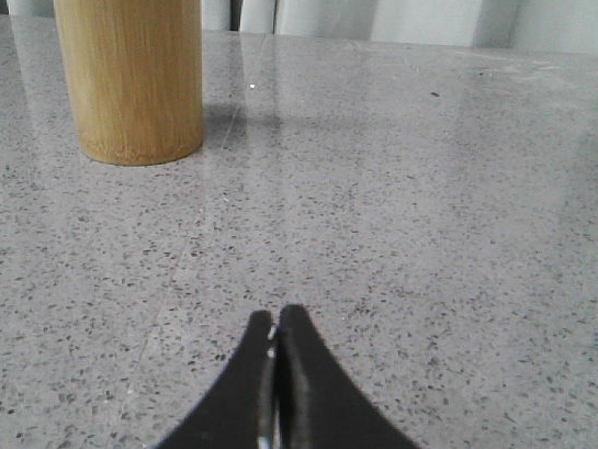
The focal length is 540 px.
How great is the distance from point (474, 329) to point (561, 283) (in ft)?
0.194

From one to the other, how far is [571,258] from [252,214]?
159mm

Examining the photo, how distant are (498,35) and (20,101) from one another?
0.537m

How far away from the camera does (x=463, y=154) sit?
1.224 feet

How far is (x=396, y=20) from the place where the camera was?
0.657m

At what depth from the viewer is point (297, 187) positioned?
31.6 cm

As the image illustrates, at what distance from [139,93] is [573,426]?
0.253m

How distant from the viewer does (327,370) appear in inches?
3.45

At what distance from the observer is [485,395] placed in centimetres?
19.5

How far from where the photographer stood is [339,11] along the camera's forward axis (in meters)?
0.647

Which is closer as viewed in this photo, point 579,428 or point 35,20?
point 579,428

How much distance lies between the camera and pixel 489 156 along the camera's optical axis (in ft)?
1.221

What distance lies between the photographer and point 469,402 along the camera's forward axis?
192mm

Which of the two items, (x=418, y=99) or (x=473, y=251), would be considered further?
(x=418, y=99)

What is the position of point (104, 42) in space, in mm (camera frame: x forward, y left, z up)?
(280, 103, 97)

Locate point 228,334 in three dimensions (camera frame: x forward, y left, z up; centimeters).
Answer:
(21.0, 2.7, -4.2)

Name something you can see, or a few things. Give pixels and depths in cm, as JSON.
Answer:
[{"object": "bamboo holder", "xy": [128, 55], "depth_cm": 28.5}]

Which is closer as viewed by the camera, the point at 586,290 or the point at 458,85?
the point at 586,290
